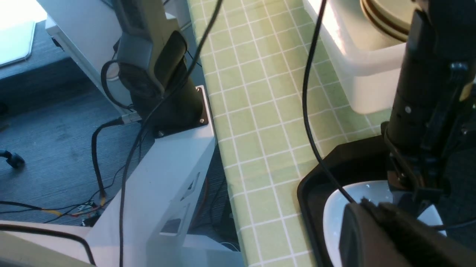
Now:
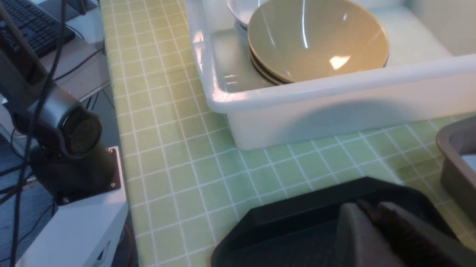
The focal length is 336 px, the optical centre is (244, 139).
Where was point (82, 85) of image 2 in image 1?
hidden
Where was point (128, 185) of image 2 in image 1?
[215, 121]
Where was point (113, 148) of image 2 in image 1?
[200, 87]
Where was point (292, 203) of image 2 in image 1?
[381, 140]
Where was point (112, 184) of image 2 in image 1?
[201, 120]
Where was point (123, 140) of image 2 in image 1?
[208, 80]
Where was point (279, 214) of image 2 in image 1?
[367, 151]
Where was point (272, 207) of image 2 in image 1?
[360, 143]
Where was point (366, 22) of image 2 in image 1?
out of view
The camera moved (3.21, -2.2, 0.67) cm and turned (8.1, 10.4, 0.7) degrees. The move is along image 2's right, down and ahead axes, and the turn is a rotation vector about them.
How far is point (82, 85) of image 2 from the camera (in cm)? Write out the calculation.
In image 1: hidden, so can't triangulate
Depth by eye ≈ 87.5 cm
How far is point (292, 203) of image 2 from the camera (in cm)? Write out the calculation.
In image 1: (381, 140)
Lens distortion: small
Without the rotation = (381, 140) rotated by (-8.1, -10.4, -0.7) degrees = (315, 185)
Shift in x = 315 - 292 = 23 px
Pixels from centre = 315 - 244 = 71 px
Depth = (focal length · move right - pixels from centre · move ahead) / shift = (336 · 3.21 - 71 · 0.67) / 23 = (1078.56 - 47.57) / 23 = 1030.99 / 23 = 44.8 cm
